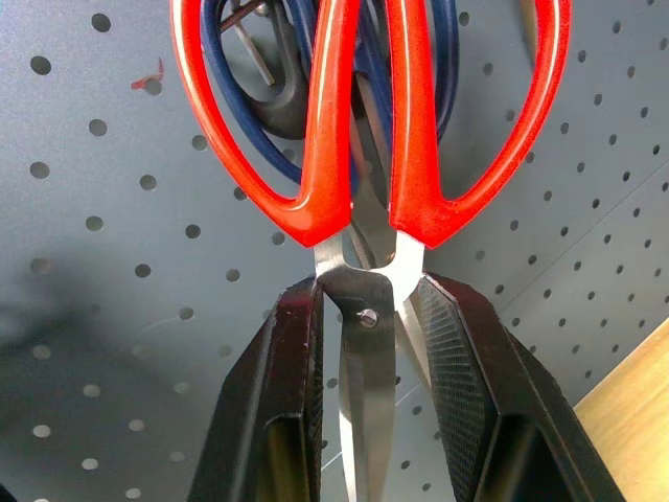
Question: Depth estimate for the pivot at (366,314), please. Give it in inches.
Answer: 3.8 inches.

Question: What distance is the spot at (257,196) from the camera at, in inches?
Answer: 3.6 inches.

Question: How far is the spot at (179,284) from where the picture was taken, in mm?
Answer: 171 millimeters.

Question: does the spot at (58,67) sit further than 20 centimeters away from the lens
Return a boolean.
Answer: False

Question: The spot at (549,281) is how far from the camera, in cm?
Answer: 22.9 centimeters.

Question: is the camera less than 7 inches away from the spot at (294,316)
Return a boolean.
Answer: True

